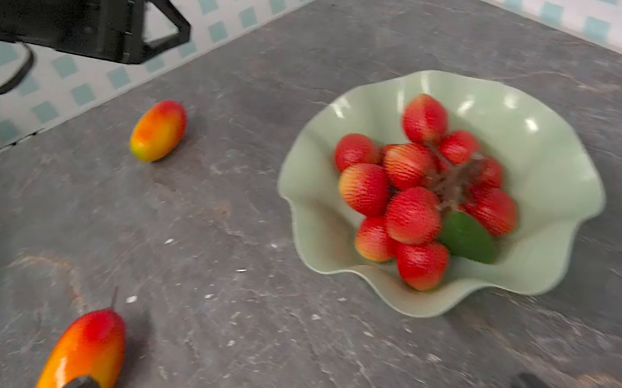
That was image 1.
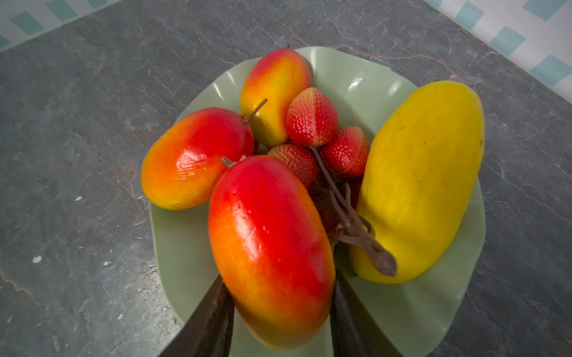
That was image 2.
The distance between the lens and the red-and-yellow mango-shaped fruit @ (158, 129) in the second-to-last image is 466mm.
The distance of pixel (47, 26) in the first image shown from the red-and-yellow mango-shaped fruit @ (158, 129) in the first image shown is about 190mm.
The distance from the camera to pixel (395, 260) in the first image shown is 335mm.
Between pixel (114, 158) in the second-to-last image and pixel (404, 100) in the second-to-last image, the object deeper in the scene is pixel (114, 158) in the second-to-last image.
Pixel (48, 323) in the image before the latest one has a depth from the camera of 378mm.
